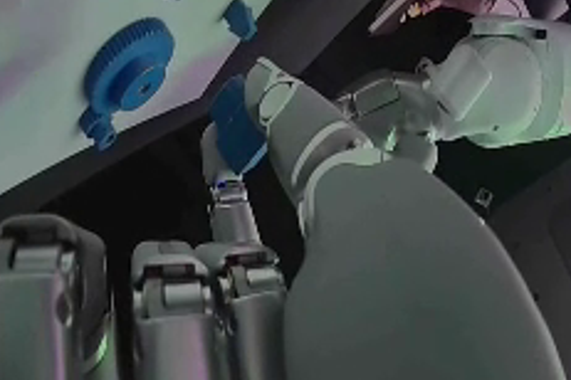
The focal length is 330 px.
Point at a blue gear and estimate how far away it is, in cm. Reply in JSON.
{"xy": [132, 62], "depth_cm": 16.8}
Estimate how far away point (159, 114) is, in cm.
31.7
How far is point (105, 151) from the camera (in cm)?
27.9
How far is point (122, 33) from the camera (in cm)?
15.5
